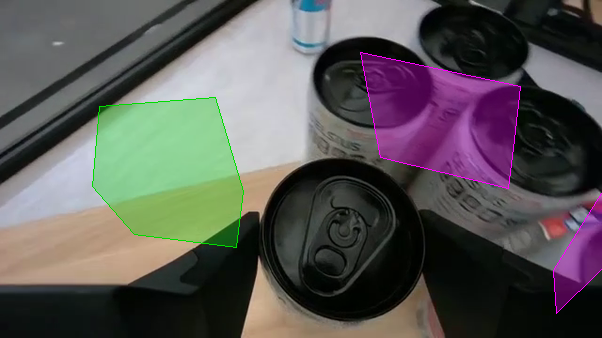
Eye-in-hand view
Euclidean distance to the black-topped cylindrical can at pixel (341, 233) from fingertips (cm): 1.2
